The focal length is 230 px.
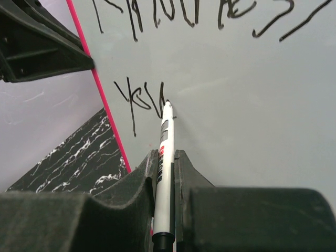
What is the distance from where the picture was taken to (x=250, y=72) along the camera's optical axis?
168 mm

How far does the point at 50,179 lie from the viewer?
615 millimetres

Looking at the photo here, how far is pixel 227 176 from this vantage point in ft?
0.744

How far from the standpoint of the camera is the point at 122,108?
245 millimetres

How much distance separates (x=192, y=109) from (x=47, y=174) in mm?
574

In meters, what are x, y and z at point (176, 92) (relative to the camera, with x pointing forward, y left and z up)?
(0.206, -0.008, 0.031)

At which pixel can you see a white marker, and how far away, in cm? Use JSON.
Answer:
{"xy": [165, 157], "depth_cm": 13.2}

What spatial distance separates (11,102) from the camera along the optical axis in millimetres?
637

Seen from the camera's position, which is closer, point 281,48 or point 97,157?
point 281,48

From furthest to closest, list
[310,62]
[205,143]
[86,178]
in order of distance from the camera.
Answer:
1. [86,178]
2. [205,143]
3. [310,62]

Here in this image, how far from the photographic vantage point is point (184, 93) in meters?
0.203

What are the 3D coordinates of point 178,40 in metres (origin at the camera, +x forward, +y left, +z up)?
(0.181, -0.009, 0.068)

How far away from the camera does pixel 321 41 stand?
13.9 cm

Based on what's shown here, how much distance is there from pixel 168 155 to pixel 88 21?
0.154m

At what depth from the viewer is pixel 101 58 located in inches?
8.84

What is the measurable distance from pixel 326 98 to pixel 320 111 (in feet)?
0.035

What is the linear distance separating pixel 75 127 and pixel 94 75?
22.53 inches
